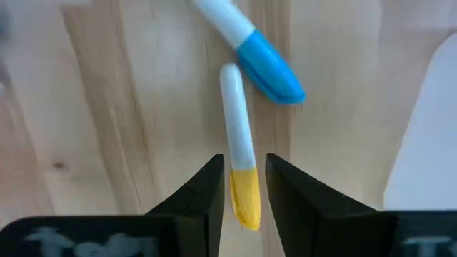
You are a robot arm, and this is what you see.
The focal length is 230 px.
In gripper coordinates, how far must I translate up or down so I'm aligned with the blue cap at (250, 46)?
Up 5.3 cm.
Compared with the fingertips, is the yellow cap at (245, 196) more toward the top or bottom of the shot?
Bottom.
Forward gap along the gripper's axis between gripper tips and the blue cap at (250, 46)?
Approx. 1.1 cm.
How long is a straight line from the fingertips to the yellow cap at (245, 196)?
Approx. 1.7 cm.
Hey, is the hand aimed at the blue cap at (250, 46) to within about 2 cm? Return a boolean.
False
